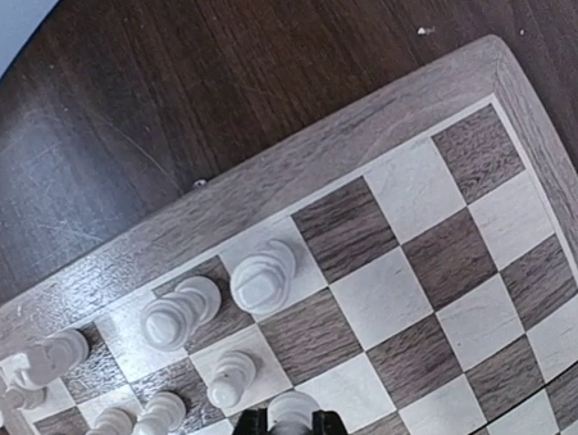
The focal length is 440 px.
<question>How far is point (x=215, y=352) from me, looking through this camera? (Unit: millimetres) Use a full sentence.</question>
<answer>In camera coordinates, point (x=215, y=352) has a depth of 162 mm.</answer>
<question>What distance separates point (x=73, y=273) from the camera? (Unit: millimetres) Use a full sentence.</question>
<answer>From the lens, point (x=73, y=273) is about 164 mm away.</answer>
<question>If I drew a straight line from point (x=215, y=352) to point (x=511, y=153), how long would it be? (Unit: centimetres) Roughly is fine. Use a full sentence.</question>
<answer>Between point (x=215, y=352) and point (x=511, y=153), the distance is 14 cm.</answer>
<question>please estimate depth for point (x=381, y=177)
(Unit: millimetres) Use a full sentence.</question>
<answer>Seen from the camera, point (x=381, y=177) lies at a depth of 159 mm.</answer>
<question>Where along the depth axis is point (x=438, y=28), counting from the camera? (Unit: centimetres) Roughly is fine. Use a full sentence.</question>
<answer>In camera coordinates, point (x=438, y=28) has a depth of 18 cm.</answer>
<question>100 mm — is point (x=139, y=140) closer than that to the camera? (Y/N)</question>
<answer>N</answer>
